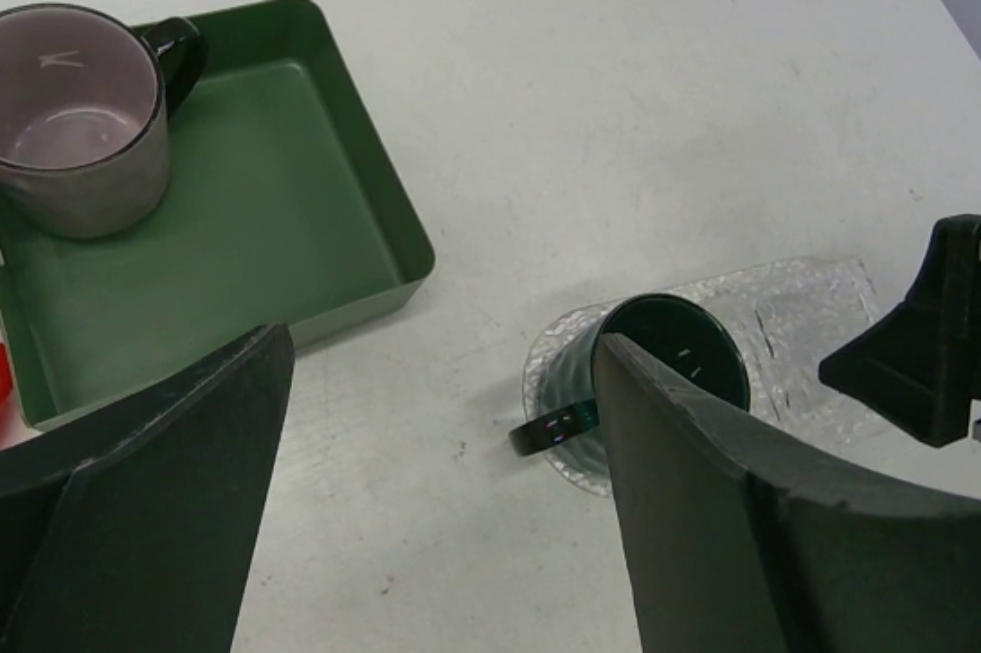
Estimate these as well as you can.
The side of the gripper that the mauve mug at <58, 99> is on is the left.
With respect to the fingers, the tray at <285, 222> is located on the left.
The Euclidean distance from the gripper fingertips to the dark mug at <666, 324> is 24.5 cm.
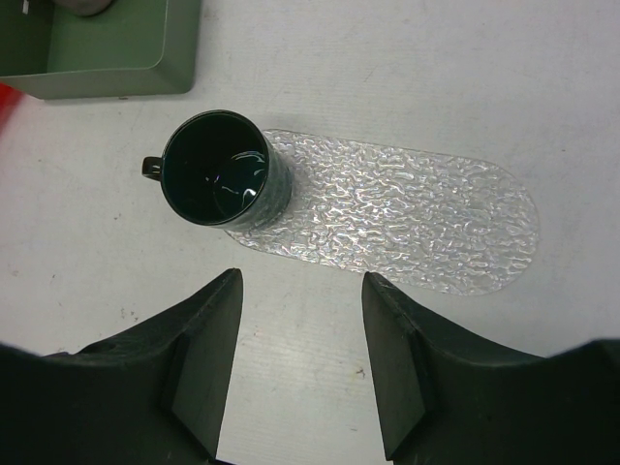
The side of the gripper that the green box at <134, 48> is on is the left.
With respect to the fingers, the dark mug at <225, 179> is located on the left.
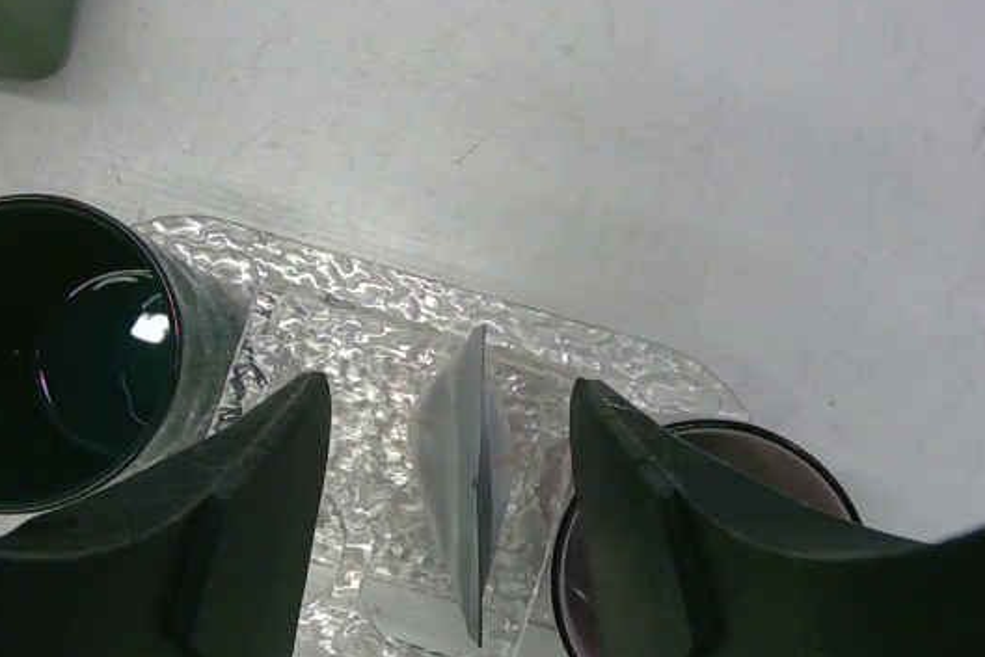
The side of the gripper that the dark cup at <49, 356> is on is the left.
